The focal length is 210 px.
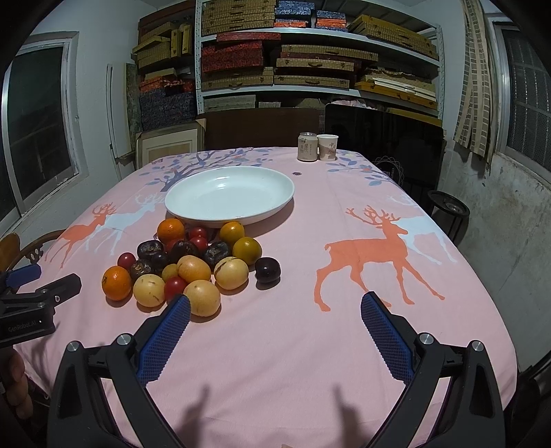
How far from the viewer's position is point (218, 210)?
0.387 metres

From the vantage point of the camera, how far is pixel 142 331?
0.069 meters

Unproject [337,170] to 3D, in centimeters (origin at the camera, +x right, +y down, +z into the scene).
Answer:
(17.8, -19.0, 58.7)

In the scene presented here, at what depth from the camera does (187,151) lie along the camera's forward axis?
1.407m

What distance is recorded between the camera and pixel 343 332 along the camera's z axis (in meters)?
0.194

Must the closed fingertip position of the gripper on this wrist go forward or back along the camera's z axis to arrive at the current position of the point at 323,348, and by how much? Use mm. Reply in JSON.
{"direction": "forward", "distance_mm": 52}

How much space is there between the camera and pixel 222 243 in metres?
0.281

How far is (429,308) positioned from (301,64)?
60.52 inches

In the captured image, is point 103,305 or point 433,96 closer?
point 103,305

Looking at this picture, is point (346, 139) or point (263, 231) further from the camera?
point (346, 139)

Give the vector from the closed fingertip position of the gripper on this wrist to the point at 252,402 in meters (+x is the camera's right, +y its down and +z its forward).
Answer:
(-0.022, 0.105, 0.008)

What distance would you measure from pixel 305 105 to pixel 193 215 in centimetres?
139.0

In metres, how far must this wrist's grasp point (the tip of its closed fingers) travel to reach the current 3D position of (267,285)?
0.125

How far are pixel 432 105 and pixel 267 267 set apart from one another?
5.953 feet

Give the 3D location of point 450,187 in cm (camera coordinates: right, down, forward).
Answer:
(139.9, -37.9, 124.8)

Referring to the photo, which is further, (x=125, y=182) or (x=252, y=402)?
(x=125, y=182)

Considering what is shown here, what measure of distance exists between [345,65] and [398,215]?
1325 mm

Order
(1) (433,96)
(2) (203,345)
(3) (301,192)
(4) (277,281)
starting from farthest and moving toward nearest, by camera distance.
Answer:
(1) (433,96) → (3) (301,192) → (4) (277,281) → (2) (203,345)

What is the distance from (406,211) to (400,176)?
1253 millimetres

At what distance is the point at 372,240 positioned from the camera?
1.039 ft

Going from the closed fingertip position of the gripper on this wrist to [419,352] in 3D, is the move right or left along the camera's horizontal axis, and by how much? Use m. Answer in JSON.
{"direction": "right", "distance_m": 0.053}

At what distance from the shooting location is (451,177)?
1220 millimetres

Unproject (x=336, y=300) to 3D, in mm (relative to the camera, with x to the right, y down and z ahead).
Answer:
(69, 75, 229)

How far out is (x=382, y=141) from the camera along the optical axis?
1263 millimetres

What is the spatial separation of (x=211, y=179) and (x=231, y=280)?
13.02 inches

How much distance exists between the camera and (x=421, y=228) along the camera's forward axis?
1.087 feet

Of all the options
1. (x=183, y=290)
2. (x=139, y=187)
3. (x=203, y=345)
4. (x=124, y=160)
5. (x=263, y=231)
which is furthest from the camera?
(x=124, y=160)
